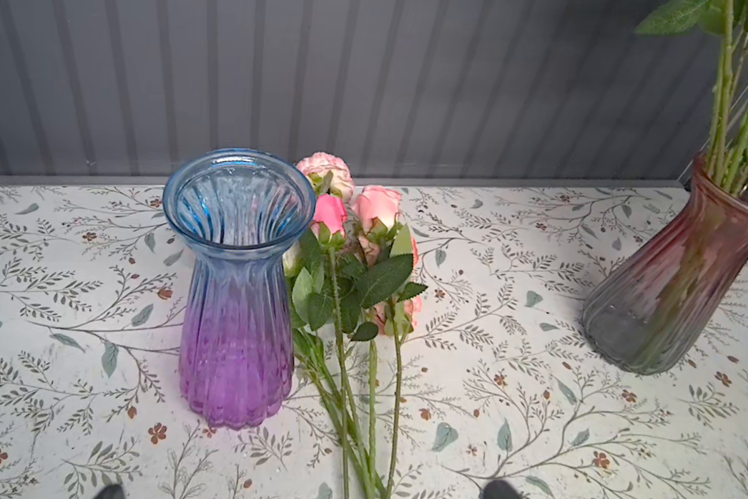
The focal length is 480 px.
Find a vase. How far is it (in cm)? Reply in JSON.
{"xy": [238, 199], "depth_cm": 36.0}
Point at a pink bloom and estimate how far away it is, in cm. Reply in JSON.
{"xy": [328, 213], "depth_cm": 53.0}
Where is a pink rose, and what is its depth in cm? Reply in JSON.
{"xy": [328, 160], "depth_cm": 62.0}
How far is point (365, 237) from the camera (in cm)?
53.6
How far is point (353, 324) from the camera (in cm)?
48.2
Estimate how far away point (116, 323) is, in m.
0.499
